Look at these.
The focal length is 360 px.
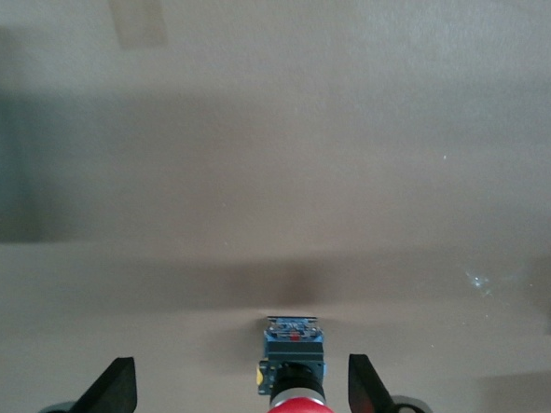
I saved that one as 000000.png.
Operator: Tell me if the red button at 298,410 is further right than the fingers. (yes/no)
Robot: Yes
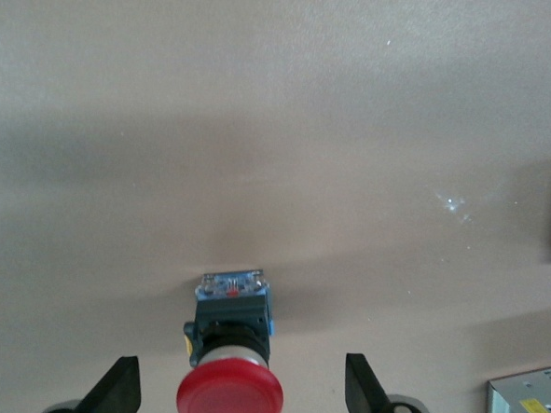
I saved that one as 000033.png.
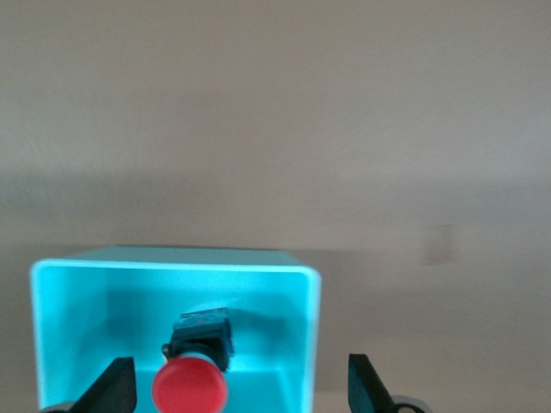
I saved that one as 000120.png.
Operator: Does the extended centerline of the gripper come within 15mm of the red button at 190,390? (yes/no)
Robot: No
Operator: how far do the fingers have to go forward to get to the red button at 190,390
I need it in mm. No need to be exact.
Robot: 16mm
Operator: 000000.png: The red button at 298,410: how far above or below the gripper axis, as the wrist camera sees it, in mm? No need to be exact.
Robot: Down 23mm
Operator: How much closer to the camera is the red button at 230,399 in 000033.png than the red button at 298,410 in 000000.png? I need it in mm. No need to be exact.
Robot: 41mm
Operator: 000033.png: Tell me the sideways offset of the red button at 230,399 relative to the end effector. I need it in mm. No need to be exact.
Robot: Left 2mm
